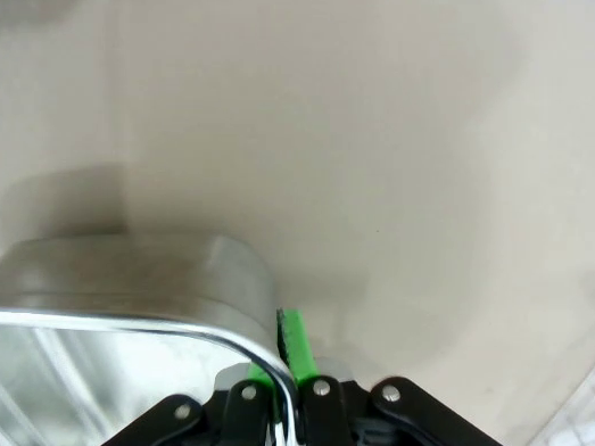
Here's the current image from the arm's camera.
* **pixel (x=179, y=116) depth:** 13.4cm
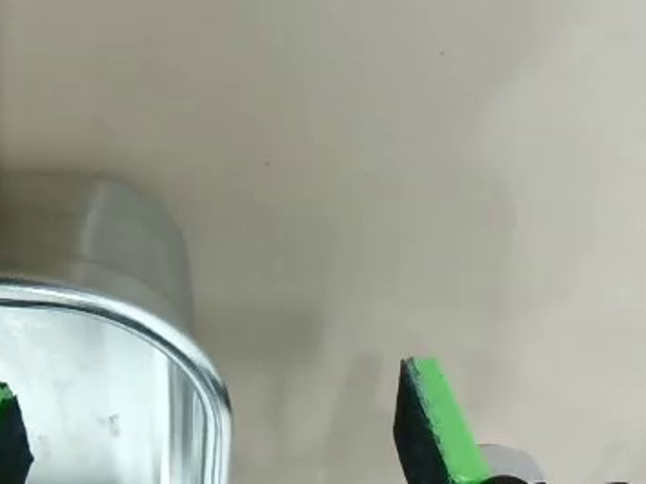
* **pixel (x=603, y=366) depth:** 18.5cm
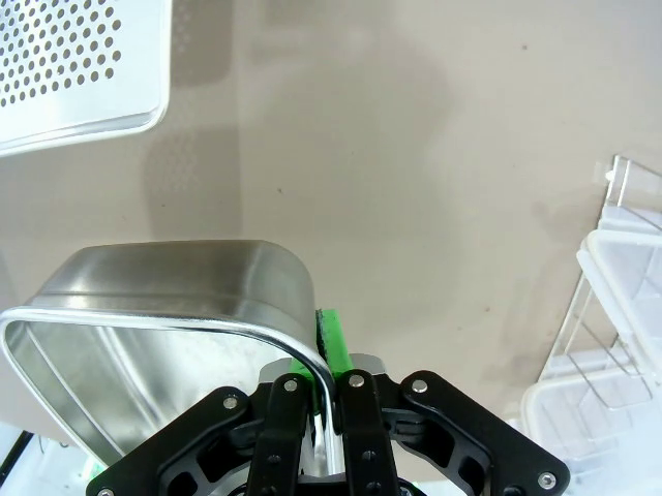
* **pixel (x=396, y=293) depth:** 27.7cm
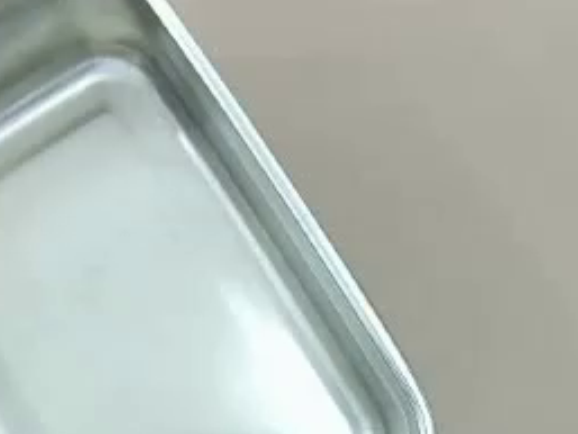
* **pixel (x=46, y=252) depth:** 26.0cm
